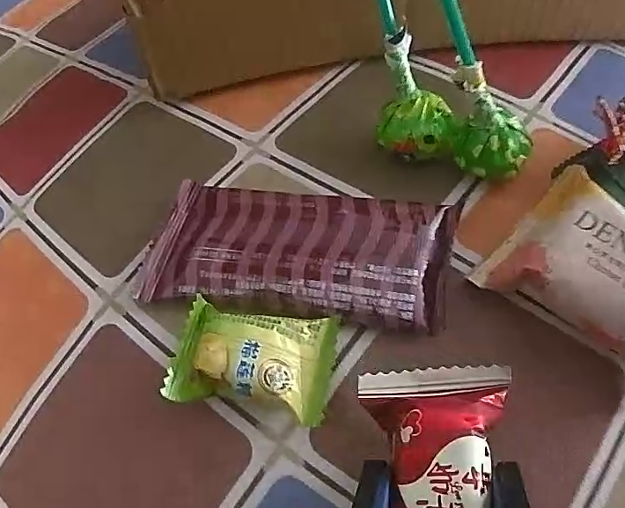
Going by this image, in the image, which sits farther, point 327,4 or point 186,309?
point 327,4

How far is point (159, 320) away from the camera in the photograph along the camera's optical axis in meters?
0.161

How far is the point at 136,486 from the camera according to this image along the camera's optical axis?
13.3cm

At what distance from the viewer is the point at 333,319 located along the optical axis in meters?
0.145

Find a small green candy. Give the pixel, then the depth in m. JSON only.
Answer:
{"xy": [251, 359], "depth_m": 0.133}

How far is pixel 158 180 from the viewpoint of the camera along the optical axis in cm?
19.5

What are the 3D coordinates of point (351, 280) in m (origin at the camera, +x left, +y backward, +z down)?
(-0.011, -0.149, 0.007)

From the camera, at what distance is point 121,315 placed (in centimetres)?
16.4

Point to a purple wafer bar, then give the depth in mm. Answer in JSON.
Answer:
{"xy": [293, 262], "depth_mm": 154}

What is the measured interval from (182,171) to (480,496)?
151 mm

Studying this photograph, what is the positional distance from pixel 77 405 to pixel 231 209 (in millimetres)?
77

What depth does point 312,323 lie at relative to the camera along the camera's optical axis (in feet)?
0.471

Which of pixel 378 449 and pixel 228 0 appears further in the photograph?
pixel 228 0

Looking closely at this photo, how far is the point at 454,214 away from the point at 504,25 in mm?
101

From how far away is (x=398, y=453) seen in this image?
0.107 m

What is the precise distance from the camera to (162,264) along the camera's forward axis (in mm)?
166

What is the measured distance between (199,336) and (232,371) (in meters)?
0.015

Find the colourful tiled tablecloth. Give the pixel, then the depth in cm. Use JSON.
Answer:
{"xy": [7, 342], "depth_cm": 16.7}

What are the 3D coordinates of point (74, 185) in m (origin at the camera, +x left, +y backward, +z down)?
(0.097, -0.203, -0.030)

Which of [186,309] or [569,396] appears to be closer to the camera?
[569,396]
